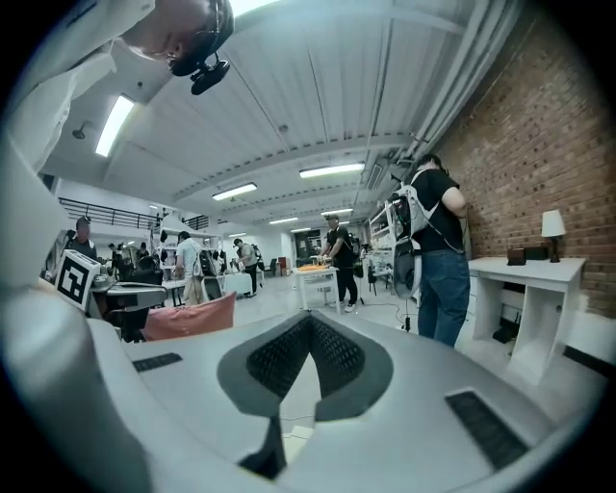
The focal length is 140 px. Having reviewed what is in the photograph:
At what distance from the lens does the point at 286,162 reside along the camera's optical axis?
2.55 meters

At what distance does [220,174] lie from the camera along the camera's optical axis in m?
2.62

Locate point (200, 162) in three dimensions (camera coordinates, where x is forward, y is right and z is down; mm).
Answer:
(2094, -2048, -1474)

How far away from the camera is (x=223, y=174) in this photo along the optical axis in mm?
2641

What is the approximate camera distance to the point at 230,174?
2681 millimetres

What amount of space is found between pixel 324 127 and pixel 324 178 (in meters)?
1.47

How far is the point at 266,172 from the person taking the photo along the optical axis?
110.79 inches

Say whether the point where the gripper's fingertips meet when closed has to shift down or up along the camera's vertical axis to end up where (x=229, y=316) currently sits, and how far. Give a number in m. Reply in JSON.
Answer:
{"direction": "down", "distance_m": 0.410}

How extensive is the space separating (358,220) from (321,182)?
226.5 centimetres

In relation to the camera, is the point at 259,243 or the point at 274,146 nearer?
the point at 274,146

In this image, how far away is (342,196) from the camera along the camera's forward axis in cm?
431.1

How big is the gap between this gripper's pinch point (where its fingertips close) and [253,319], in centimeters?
304.1

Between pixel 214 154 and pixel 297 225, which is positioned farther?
pixel 297 225

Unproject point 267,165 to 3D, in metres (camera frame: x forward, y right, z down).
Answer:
(2.546, -0.861, -1.485)

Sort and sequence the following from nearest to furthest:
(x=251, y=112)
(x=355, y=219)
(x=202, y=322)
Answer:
(x=202, y=322), (x=251, y=112), (x=355, y=219)

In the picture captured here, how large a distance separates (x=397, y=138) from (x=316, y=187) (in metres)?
2.21

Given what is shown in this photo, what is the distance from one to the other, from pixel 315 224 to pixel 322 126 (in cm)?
350.8

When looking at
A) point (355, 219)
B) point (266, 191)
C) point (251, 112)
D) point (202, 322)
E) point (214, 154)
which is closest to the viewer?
point (202, 322)

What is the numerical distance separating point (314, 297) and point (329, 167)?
10.879ft

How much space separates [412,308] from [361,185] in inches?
124.48

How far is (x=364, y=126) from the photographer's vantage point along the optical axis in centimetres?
181.6

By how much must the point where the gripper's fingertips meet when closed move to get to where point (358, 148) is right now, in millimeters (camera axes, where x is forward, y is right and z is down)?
(2155, 837, -1714)

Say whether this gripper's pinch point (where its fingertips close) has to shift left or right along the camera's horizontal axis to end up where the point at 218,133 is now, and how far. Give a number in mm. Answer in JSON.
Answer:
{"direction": "left", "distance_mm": 1367}

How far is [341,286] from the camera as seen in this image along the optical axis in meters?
2.82

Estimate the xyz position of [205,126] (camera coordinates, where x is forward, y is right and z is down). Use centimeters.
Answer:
(142.9, -148.0, -161.0)

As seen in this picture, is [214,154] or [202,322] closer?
[202,322]

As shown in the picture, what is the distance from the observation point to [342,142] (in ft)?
7.17
